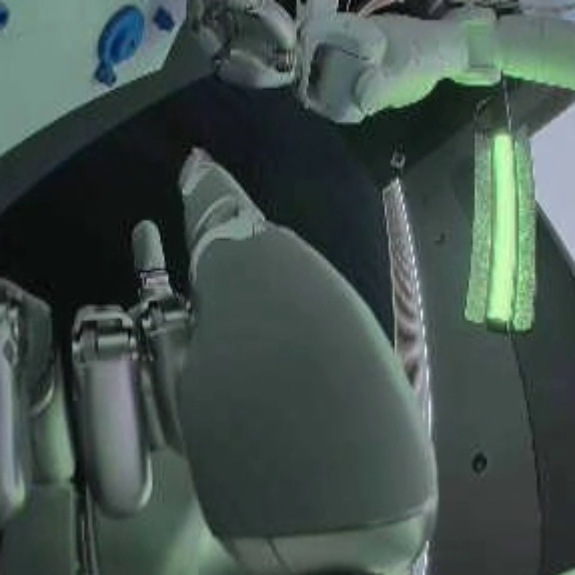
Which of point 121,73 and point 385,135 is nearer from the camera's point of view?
point 121,73

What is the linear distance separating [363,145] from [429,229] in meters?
1.041

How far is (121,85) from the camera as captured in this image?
290 millimetres

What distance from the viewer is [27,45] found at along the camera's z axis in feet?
0.330

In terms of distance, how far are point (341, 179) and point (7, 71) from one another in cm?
225.7

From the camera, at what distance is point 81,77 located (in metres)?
0.191

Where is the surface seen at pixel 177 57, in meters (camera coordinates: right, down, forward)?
(-0.182, -0.339, 0.391)

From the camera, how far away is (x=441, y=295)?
1.914m

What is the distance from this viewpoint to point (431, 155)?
2.812 m

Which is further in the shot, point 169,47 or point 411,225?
point 411,225

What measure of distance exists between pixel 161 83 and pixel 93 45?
267 mm

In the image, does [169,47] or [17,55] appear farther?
[169,47]

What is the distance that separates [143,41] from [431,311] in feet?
6.941

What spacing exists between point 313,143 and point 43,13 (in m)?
2.025

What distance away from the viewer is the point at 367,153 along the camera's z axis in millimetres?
2842

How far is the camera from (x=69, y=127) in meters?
0.237

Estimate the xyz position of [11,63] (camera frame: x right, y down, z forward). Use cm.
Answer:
(-18.8, -13.4, 9.6)

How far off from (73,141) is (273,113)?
155.8 centimetres

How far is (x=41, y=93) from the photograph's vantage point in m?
0.148

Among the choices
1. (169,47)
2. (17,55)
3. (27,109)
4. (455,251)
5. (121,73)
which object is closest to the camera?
(17,55)

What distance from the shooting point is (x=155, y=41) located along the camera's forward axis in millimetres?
282

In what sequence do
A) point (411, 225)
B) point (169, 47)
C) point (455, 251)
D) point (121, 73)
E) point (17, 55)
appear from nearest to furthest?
point (17, 55), point (121, 73), point (169, 47), point (455, 251), point (411, 225)

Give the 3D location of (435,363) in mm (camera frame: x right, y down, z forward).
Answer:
(1007, 399, 1689)
